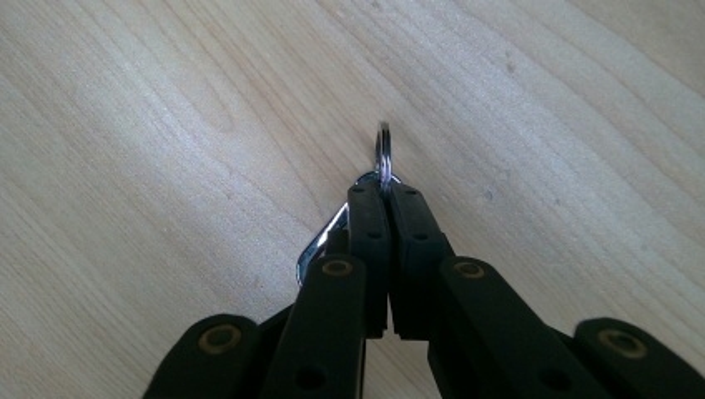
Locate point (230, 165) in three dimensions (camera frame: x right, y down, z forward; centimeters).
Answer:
(-4.0, -1.1, 12.0)

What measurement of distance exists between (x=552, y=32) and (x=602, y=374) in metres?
0.103

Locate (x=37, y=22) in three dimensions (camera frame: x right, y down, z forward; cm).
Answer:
(-10.3, -5.8, 11.8)

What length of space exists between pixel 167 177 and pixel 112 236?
0.094 ft

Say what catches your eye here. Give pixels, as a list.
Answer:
- key ring (384, 150)

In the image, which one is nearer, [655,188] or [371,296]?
[371,296]

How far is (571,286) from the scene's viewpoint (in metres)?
0.120

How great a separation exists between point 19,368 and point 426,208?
15.2 cm

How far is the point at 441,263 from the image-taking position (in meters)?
0.074

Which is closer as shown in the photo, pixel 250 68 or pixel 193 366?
pixel 193 366

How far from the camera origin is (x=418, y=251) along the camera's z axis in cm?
7.5

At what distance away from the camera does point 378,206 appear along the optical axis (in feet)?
0.291

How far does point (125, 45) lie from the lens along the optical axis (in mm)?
118

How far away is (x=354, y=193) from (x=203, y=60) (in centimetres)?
6.9

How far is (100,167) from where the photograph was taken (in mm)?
121

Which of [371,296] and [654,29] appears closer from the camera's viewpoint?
[371,296]

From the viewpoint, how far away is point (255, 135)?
11.9cm

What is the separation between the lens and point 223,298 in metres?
0.124
